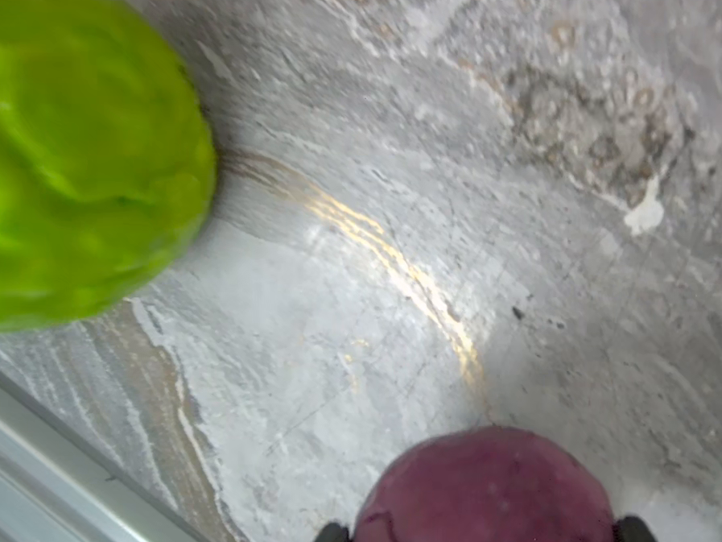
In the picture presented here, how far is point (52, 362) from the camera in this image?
0.658ft

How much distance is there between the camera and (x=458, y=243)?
0.125 metres

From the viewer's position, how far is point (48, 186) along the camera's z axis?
0.110 m

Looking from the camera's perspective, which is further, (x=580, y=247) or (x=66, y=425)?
(x=66, y=425)

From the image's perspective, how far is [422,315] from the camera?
0.133 meters

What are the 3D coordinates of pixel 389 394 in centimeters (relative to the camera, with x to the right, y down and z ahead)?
(0.9, 2.9, 14.1)

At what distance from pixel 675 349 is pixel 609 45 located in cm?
6.2

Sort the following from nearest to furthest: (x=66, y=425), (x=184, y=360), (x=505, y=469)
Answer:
(x=505, y=469) → (x=184, y=360) → (x=66, y=425)

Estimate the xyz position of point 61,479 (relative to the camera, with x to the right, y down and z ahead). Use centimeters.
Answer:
(-9.7, 6.5, 21.2)

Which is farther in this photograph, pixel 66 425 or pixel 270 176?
pixel 66 425

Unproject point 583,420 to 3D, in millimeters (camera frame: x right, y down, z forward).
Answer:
(51, 32, 118)

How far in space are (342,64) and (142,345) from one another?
0.331 ft

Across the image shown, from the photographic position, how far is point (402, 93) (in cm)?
12.4

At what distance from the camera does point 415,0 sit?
0.388 feet

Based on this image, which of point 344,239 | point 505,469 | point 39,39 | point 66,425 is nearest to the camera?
point 505,469

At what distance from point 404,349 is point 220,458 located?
0.071 meters

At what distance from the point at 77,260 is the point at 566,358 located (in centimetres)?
10.2

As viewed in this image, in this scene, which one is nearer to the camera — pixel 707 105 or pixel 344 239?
pixel 707 105

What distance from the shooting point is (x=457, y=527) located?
77 millimetres

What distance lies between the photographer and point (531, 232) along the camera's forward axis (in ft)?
0.379

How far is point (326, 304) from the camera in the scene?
145mm

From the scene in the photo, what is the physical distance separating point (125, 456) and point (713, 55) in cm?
19.6
